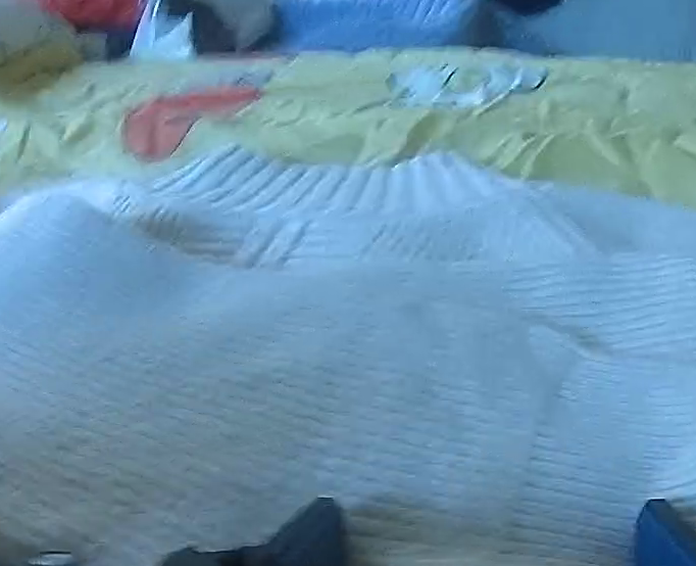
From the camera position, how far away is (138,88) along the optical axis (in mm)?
576

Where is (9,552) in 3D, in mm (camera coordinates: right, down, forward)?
(-87, 63, 166)

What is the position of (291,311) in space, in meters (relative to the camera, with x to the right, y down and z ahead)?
(-0.017, 0.008, 0.231)

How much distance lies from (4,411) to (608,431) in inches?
6.58

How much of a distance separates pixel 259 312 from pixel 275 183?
0.127 meters

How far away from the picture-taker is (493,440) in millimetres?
168

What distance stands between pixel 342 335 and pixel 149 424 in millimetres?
60

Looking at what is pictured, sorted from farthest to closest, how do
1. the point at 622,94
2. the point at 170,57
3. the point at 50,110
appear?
1. the point at 170,57
2. the point at 50,110
3. the point at 622,94

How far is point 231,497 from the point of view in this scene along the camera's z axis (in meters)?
0.167

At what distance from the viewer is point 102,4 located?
0.793 meters

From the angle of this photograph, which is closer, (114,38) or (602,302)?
(602,302)

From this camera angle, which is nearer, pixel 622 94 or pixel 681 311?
pixel 681 311

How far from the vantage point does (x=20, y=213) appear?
0.278 meters

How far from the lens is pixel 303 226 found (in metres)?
0.306

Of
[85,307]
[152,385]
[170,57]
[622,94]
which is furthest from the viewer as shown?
[170,57]

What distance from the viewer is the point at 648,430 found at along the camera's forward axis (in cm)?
15.9

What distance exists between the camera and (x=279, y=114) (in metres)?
0.450

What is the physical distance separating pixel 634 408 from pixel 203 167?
252 mm

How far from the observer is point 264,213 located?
32.1cm

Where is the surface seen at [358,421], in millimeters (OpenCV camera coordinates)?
(2, 33, 182)

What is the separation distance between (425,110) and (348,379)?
248mm

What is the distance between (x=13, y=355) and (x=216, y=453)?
0.296ft

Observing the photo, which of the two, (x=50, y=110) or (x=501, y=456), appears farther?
(x=50, y=110)
